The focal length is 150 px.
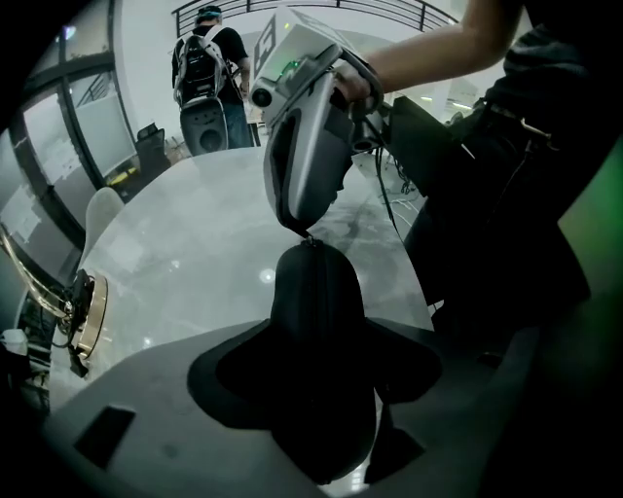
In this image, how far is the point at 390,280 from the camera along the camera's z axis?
0.492 feet

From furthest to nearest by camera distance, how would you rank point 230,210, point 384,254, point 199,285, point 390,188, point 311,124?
point 390,188 > point 230,210 > point 384,254 > point 199,285 > point 311,124

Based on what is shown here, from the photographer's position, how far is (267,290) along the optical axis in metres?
0.14

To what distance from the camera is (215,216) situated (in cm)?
20.0

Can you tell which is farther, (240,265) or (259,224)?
(259,224)

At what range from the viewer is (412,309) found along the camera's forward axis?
0.13 metres

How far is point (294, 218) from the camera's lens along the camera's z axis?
86 mm

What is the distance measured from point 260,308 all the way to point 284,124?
6.38 inches

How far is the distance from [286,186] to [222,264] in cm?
12.3

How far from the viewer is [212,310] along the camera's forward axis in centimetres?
11.9

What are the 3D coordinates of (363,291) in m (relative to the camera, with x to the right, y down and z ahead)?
(0.049, 0.043, 0.141)

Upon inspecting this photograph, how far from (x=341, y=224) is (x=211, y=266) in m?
0.17

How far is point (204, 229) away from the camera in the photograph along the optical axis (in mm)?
182

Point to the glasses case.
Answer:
[316, 293]

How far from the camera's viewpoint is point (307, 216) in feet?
0.28

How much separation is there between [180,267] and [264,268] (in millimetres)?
110

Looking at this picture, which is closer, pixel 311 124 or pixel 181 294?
pixel 311 124

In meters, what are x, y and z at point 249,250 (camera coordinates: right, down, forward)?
(-0.076, 0.002, 0.165)
